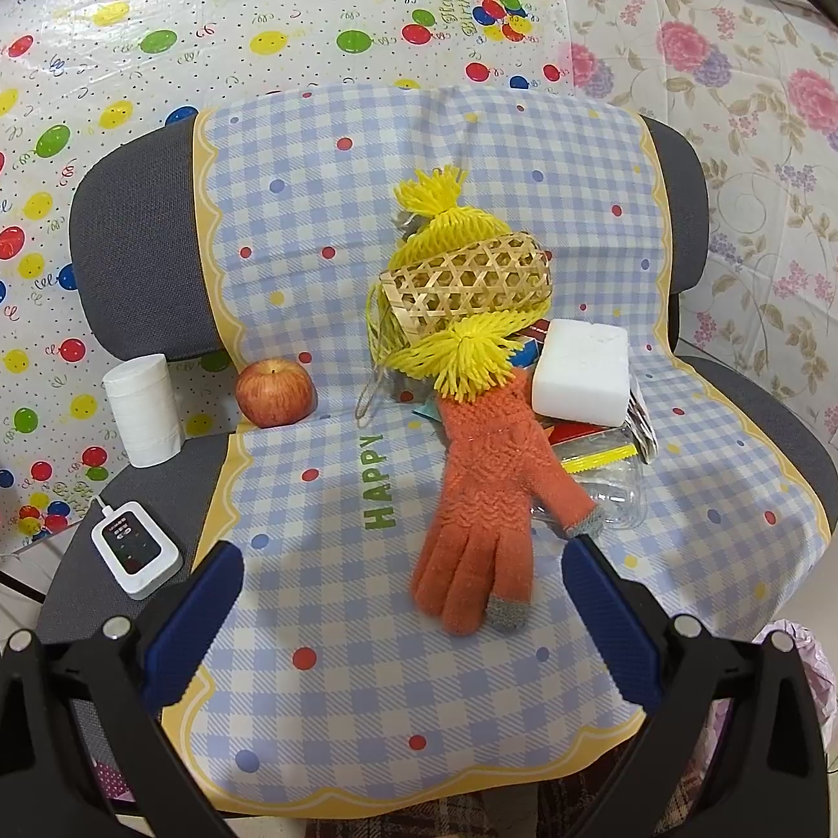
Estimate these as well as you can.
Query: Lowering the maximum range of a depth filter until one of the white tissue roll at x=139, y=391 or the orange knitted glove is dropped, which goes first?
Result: the white tissue roll
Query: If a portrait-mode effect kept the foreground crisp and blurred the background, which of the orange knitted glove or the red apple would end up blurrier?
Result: the red apple
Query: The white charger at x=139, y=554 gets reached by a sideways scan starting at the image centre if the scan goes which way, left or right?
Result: left
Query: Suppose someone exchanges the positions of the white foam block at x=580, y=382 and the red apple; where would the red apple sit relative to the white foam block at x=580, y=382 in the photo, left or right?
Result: right
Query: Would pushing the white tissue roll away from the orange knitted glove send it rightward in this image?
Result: no
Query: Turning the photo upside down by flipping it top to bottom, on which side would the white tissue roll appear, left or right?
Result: left
